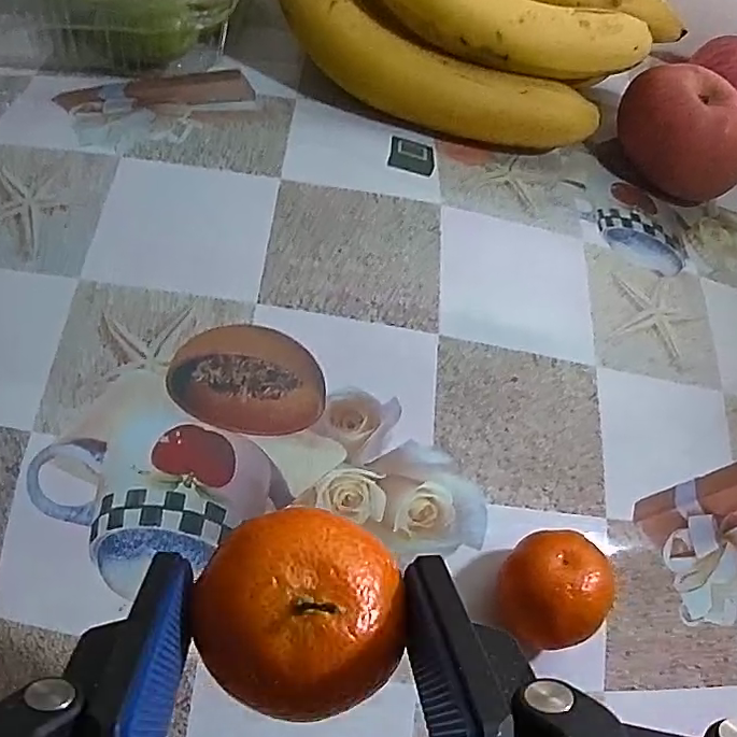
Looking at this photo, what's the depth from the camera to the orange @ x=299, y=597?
Around 0.103 m.
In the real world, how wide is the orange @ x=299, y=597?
Around 0.036 m.
